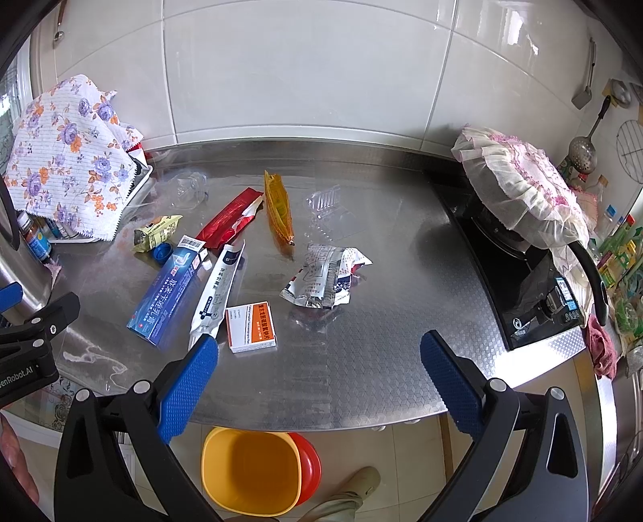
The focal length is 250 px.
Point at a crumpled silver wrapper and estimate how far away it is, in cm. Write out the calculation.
Location: (322, 281)
Endpoints: (308, 307), (344, 247)
Span in the image = sqrt((344 - 308)^2 + (307 - 247)^2) = 70 px
Physical span ≈ 7.9 cm
Depth = focal length * physical span / span in the image = 250 * 7.9 / 70 = 28.2 cm
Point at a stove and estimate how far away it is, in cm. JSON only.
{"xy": [523, 281], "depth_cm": 34.0}
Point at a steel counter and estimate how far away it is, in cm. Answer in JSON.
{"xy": [382, 341], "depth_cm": 27.1}
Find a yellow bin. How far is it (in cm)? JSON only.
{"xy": [251, 470], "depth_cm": 47.9}
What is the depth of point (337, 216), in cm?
40.4
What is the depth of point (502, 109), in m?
0.398
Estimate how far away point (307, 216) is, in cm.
39.7
